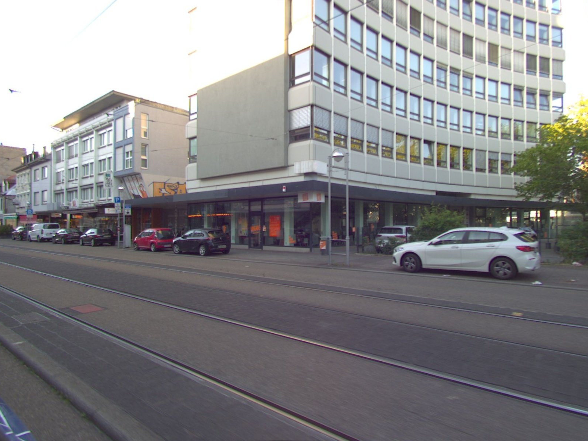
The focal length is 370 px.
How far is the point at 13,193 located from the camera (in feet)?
214

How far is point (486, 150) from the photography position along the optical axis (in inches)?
1306

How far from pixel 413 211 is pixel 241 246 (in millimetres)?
15472

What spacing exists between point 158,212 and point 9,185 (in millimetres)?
50250

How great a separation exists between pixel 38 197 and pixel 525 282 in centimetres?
5995

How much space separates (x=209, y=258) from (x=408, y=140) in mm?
17341

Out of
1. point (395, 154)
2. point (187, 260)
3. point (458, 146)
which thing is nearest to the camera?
point (187, 260)

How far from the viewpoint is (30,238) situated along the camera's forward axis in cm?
3931

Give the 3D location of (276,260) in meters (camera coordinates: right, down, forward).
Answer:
(-0.84, 1.84, 17.42)

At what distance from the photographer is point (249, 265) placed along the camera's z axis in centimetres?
1527

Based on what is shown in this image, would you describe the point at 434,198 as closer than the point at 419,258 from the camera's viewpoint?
No

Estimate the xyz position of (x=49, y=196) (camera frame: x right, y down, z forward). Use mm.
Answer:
(-32631, -3095, 47975)

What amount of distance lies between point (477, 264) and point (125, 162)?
3247 cm

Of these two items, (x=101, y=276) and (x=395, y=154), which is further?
(x=395, y=154)

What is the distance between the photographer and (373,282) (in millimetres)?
10271

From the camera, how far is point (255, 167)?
22.7 m

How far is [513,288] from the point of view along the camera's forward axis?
9.33 meters

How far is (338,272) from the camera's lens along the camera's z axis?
494 inches

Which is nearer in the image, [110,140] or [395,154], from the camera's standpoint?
[395,154]

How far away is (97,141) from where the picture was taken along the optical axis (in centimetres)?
3910

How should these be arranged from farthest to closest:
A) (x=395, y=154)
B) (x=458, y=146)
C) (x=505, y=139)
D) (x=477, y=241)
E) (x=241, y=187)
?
(x=505, y=139), (x=458, y=146), (x=395, y=154), (x=241, y=187), (x=477, y=241)

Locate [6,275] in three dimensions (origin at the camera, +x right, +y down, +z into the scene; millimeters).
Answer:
(-8582, 1595, 10723)

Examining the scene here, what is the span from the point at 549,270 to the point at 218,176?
63.3ft
